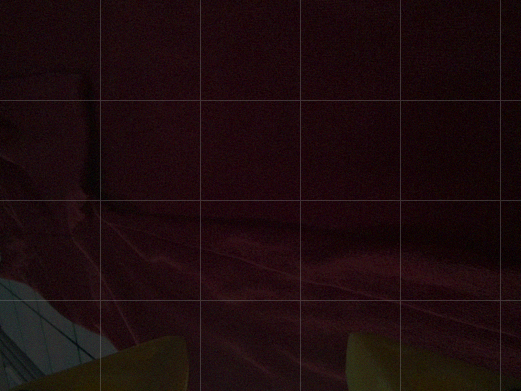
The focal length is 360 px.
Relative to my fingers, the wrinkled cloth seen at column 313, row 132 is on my right.
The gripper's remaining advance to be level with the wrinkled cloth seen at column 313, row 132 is 6 centimetres.
